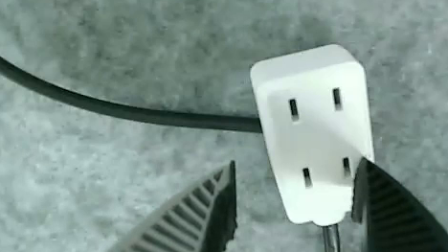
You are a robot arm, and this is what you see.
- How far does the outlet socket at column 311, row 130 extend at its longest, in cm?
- Maybe 5.2 centimeters.
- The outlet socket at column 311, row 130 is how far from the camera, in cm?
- Close to 11.9 centimeters.
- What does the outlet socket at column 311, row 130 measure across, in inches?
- Around 1.2 inches, I'd say.
